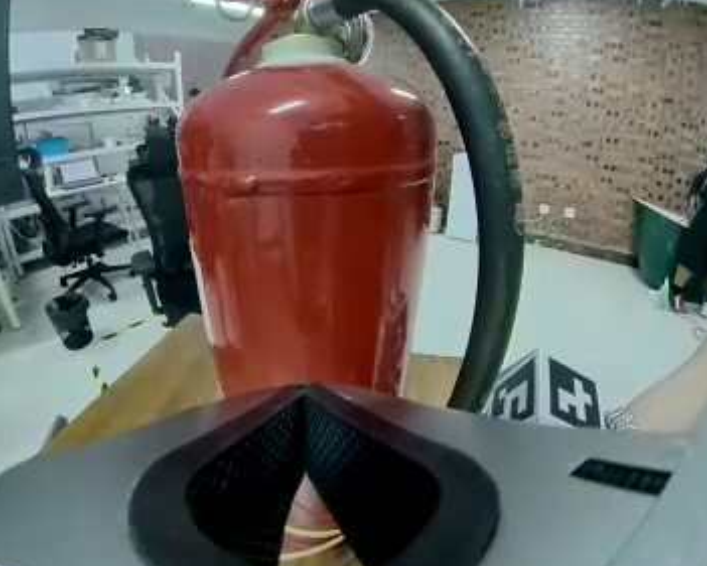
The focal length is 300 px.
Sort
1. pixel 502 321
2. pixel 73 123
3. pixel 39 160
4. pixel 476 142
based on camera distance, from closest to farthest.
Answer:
pixel 476 142
pixel 502 321
pixel 39 160
pixel 73 123

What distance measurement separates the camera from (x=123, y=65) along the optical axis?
73.64 inches

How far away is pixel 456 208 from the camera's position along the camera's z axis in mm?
2900

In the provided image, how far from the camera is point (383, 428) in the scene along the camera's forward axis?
0.084m

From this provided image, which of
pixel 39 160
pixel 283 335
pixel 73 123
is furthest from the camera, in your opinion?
pixel 73 123

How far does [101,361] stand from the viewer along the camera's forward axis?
129.3 centimetres

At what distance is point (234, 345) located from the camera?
13.9 centimetres

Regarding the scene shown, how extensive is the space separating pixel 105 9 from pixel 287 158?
3815 millimetres

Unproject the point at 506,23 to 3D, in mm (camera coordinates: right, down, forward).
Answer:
(1567, -2339, 2148)

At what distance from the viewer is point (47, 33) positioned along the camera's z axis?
4.658 feet

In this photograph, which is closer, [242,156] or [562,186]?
[242,156]

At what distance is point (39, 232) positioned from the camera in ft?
6.324

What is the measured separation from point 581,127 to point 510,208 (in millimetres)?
3295

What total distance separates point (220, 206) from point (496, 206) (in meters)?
0.091

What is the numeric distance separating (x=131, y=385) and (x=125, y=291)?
1.949 m

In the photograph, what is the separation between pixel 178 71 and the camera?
7.580 feet

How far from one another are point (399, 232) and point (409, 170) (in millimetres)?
24

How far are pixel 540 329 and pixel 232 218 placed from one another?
6.924 ft

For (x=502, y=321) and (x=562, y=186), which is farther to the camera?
(x=562, y=186)

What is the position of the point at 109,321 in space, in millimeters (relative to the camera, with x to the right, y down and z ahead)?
(-1494, 301, 1562)

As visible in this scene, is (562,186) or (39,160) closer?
(39,160)

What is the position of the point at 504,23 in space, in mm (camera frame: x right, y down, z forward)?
(1552, -2348, 2158)

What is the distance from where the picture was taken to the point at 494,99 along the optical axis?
0.072 metres
